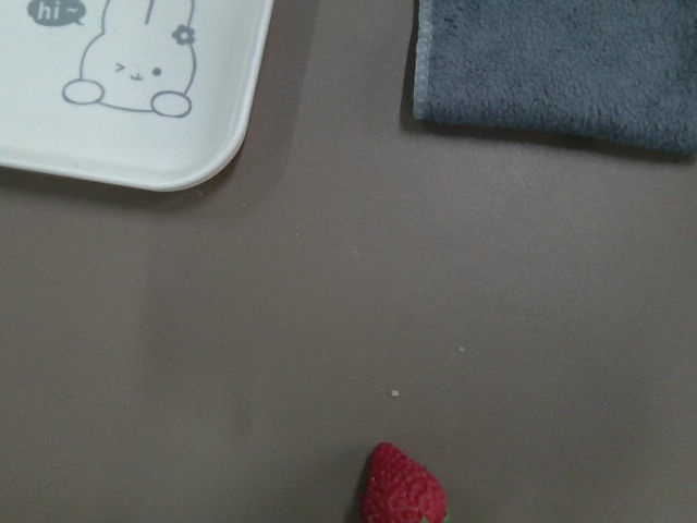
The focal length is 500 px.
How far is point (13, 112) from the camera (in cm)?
22.6
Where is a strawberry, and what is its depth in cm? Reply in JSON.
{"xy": [403, 493], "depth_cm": 16.8}
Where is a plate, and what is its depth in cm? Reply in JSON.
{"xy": [129, 93], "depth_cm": 22.5}
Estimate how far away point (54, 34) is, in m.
0.23
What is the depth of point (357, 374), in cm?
20.2
